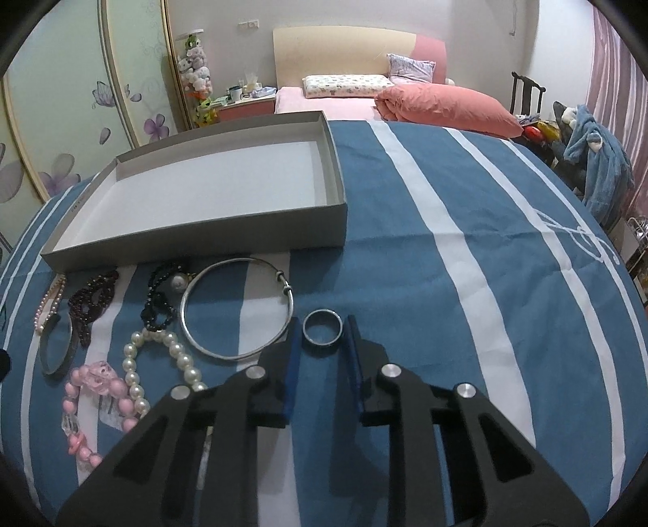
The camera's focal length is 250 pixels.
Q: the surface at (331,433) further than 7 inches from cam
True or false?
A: False.
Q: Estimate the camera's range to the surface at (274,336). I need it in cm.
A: The depth is 12.7 centimeters.
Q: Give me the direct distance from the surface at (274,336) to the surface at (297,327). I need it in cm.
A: Around 1.7 centimeters.
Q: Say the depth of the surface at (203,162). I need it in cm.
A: Its depth is about 26.0 centimeters.
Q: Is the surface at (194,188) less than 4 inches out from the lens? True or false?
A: False.
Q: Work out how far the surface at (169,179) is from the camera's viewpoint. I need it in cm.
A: It's roughly 24.4 centimeters from the lens.
